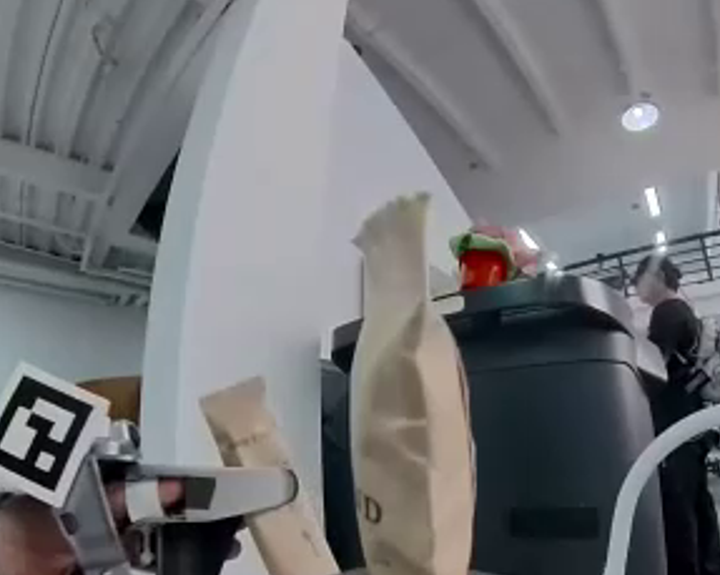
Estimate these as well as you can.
[request] At what distance from the camera does the spot at 625,475 appear (meters)?
[reply] 0.36 meters from the camera.
[request] Between the spot at 380,51 and the spot at 121,327, which is at greater depth?
[reply] The spot at 380,51.
[request] Where along the depth axis is the spot at 578,51, counting from the camera (meters)?
[reply] Depth: 4.37 meters.
[request] So how far away from us is the spot at 623,533 in this picture (meters)?
[reply] Roughly 0.20 meters from the viewpoint.
[request] Determine whether the spot at 94,232 or the spot at 126,365 is closer to the camera.
[reply] Going with the spot at 94,232.
[request] The spot at 623,533 to the spot at 94,232, how far (meters)?
[reply] Roughly 3.65 meters.
